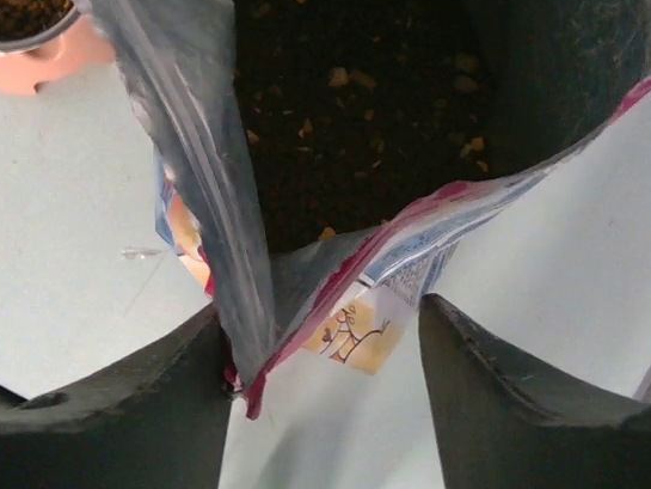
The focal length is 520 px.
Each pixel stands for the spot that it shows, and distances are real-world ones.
<question>What is the distance between pixel <43, 285> and pixel <397, 440>, measured point to point? A rough figure will do.</question>
<answer>~32 cm</answer>
<question>What is the distance between pixel <71, 407> and pixel <4, 117>, measured point to point? A rough figure will do.</question>
<answer>~41 cm</answer>
<question>What is the distance between pixel <433, 5> and pixel <447, 343>, measured point to point? A rough figure will do.</question>
<answer>~29 cm</answer>
